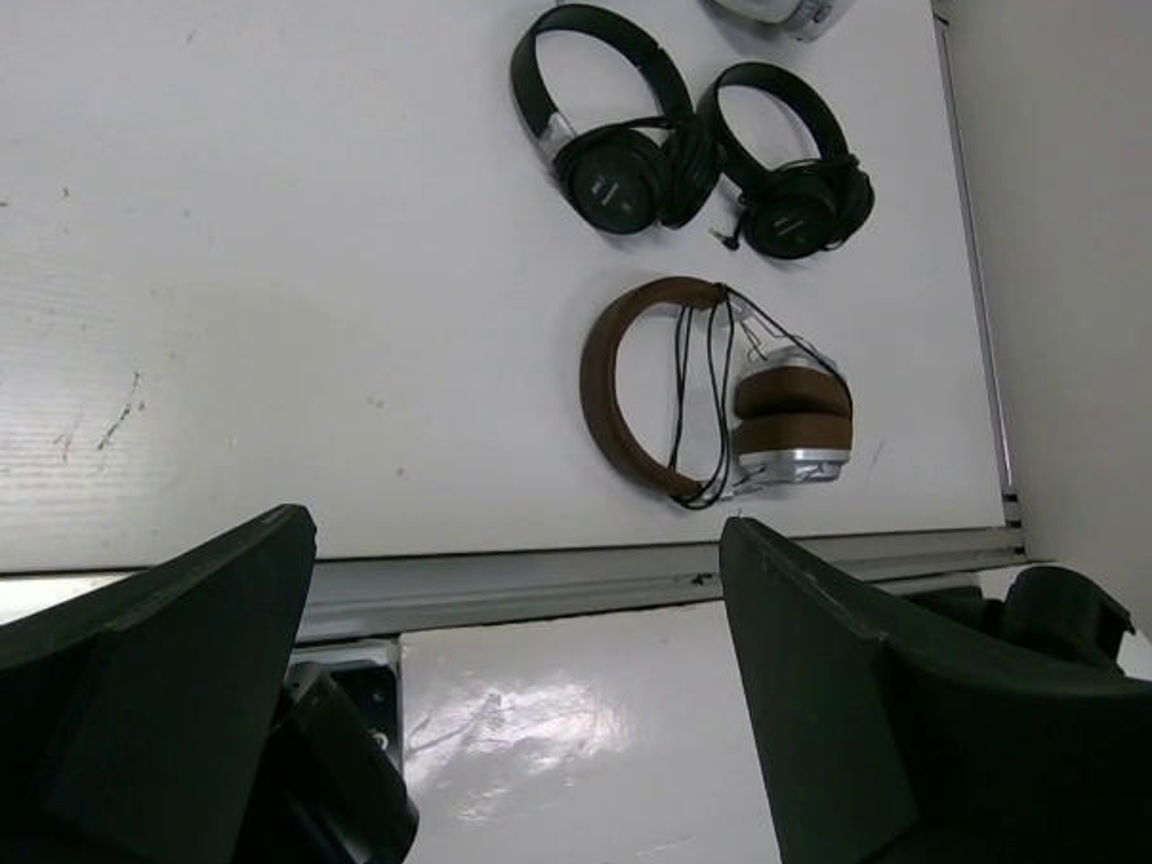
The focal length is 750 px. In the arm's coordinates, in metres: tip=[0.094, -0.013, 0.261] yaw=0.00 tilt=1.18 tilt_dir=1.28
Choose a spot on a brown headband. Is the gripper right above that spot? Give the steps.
Brown headband: pixel (678, 290)
Where the gripper would land: (226, 563)
Gap right in the image ≈ 0.269 m
Gap up in the image ≈ 0.191 m
Image right, in the arm's axes = (cos(yaw), sin(yaw)) = (cos(0.00), sin(0.00)) = (1.000, 0.000)
Image up, in the arm's axes = (-sin(yaw), cos(yaw)) = (0.000, 1.000)
Move = gap right · image right + gap up · image up = 0.269 · (1.000, 0.000) + 0.191 · (0.000, 1.000) = (0.269, 0.191) m
Target = tip + move = (0.094, -0.013) + (0.269, 0.191) = (0.363, 0.178) m
Length of the move = √(0.269² + 0.191²) = 0.330 m
Lined up (within 0.02 m)? 0.330 ≥ 0.02, so no
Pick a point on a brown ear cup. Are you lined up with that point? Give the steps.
Brown ear cup: pixel (779, 391)
Where the gripper would land: (226, 563)
Gap right in the image ≈ 0.351 m
Gap up in the image ≈ 0.129 m
Image right, in the arm's axes = (cos(yaw), sin(yaw)) = (cos(0.00), sin(0.00)) = (1.000, 0.000)
Image up, in the arm's axes = (-sin(yaw), cos(yaw)) = (0.000, 1.000)
Move = gap right · image right + gap up · image up = 0.351 · (1.000, 0.000) + 0.129 · (0.000, 1.000) = (0.351, 0.129) m
Target = tip + move = (0.094, -0.013) + (0.351, 0.129) = (0.445, 0.116) m
Length of the move = √(0.351² + 0.129²) = 0.374 m
Lined up (within 0.02 m)? 0.374 ≥ 0.02, so no
